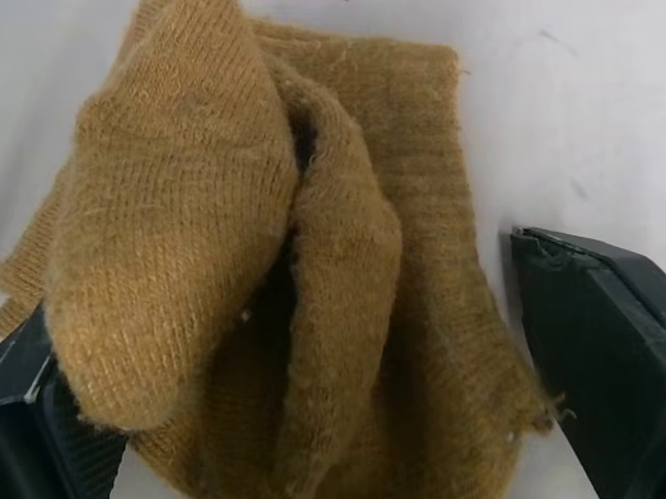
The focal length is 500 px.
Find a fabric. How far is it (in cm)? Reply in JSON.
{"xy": [245, 252], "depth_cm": 6.7}
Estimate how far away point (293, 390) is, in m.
0.067
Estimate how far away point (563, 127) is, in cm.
11.0
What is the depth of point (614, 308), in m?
0.067
